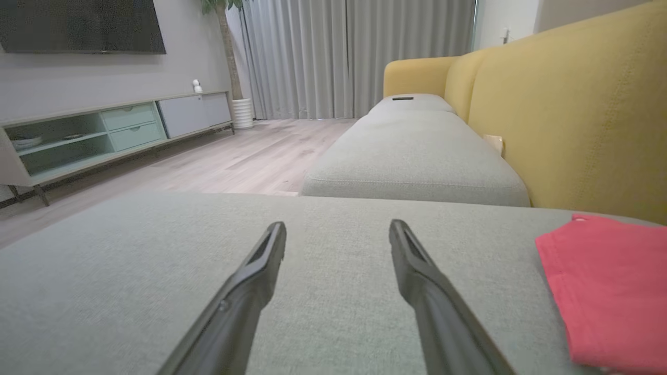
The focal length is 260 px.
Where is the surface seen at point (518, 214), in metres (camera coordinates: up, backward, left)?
(-0.010, -0.371, -0.271)

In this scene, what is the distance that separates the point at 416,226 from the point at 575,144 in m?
0.392

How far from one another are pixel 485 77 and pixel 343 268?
126.1cm

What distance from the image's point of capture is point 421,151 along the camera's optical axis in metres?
0.695

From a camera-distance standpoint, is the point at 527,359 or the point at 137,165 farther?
the point at 137,165

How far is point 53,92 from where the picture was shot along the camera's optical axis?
5.308 feet

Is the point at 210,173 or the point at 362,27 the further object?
the point at 362,27

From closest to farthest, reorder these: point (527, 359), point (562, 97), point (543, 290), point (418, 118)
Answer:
point (527, 359), point (543, 290), point (562, 97), point (418, 118)

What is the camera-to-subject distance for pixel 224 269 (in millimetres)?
282

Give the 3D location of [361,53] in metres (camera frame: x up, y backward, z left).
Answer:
(2.025, -3.329, -0.363)

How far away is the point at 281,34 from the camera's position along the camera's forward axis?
3.462m

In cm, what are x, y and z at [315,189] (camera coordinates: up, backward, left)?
(4.6, -65.8, 4.8)

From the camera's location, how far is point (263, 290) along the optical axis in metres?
0.082

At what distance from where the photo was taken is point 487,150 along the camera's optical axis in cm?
72.2

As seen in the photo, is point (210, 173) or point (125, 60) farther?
point (125, 60)

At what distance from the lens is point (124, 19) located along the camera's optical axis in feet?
6.425

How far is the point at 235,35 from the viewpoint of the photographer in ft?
11.490

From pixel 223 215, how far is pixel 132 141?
209.8 cm

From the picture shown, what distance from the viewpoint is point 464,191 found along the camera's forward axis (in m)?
0.566

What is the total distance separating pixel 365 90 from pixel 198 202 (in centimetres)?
352.7

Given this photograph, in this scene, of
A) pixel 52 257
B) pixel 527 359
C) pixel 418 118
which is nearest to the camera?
pixel 527 359

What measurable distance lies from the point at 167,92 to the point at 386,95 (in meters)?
2.231

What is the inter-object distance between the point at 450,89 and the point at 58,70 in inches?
111.40
